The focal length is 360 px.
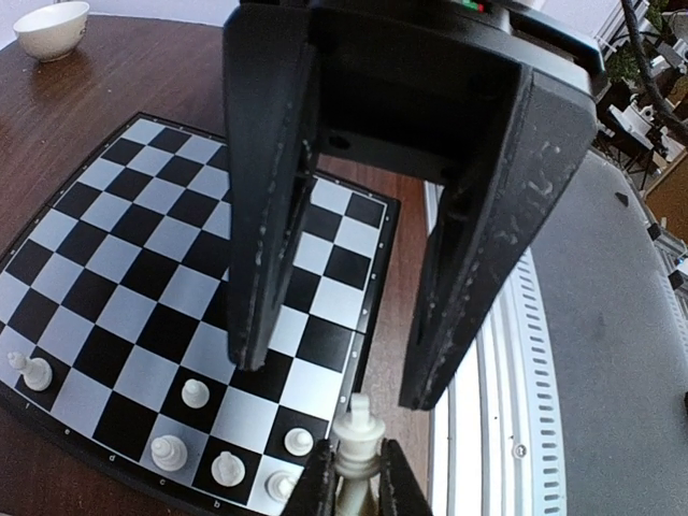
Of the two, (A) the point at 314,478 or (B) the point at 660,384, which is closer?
(A) the point at 314,478

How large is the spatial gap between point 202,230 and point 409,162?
0.182m

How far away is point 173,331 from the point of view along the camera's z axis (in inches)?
7.90

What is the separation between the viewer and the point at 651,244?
20.51 inches

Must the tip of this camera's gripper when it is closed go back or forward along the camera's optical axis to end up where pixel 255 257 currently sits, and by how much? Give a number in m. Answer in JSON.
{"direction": "back", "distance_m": 0.022}

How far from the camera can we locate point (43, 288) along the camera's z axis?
181 millimetres

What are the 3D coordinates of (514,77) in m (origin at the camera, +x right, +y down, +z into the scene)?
(0.035, -0.042, 0.067)

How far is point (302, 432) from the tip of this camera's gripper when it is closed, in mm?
108

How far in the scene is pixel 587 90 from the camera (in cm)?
6.4

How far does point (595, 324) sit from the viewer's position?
0.342 m

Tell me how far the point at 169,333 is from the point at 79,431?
83 mm

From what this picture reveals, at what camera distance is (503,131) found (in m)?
0.068

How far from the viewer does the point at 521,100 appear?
0.212 ft

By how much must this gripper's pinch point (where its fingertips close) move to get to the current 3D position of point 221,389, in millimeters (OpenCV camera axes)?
(-77, 17, 98)

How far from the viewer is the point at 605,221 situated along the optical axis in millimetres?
486

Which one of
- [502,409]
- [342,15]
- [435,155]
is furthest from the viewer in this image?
[502,409]

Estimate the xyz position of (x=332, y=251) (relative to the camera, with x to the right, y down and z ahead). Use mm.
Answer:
(-16, -13, 270)

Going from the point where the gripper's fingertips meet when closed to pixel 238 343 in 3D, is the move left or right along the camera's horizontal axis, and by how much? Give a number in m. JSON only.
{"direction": "left", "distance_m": 0.026}

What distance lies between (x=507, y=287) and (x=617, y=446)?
0.666 ft

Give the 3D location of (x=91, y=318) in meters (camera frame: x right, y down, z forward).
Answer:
(-0.164, 0.031, 0.185)

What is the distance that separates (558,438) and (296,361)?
0.229m

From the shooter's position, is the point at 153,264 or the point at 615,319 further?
the point at 615,319

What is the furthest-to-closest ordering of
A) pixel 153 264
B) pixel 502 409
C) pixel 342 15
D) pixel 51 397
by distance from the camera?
pixel 502 409
pixel 153 264
pixel 51 397
pixel 342 15

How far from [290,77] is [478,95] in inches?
1.74

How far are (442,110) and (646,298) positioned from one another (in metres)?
0.531

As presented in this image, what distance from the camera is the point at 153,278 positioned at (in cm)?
21.3

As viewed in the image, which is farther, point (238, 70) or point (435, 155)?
point (435, 155)
